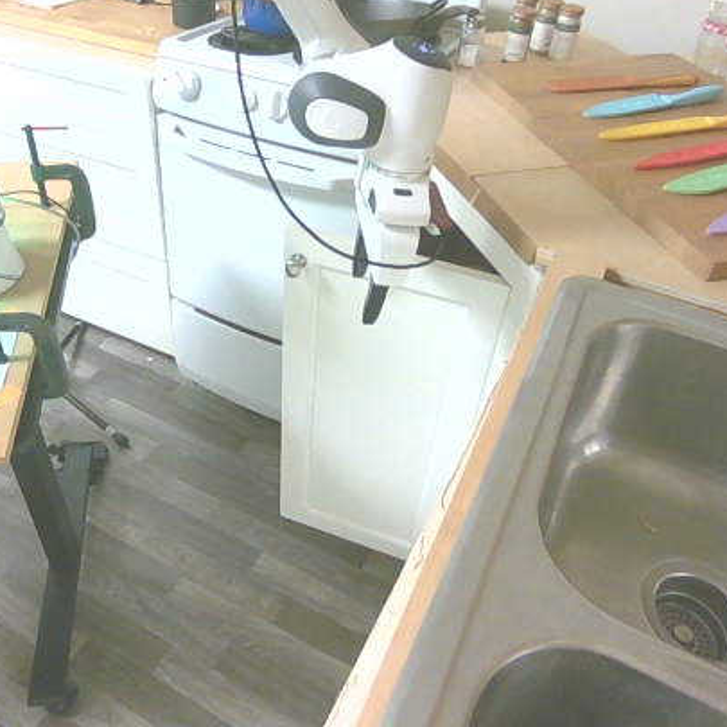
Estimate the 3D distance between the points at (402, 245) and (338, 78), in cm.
19.7
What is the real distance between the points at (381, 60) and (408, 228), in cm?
18.6
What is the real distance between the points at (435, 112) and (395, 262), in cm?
17.3
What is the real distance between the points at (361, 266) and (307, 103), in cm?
29.3
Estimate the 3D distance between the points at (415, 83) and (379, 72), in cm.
4.0
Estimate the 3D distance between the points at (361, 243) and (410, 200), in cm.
17.5
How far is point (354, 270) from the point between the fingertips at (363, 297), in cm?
4.5
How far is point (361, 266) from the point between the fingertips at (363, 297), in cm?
4.6
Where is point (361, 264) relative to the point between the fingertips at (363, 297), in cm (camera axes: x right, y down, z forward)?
-0.1, -4.5, 1.6
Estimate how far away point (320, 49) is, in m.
0.813
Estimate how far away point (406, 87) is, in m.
0.747
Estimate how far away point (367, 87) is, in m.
0.753
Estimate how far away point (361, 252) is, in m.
0.975
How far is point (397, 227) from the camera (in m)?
0.804
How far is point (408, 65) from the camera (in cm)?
73.7
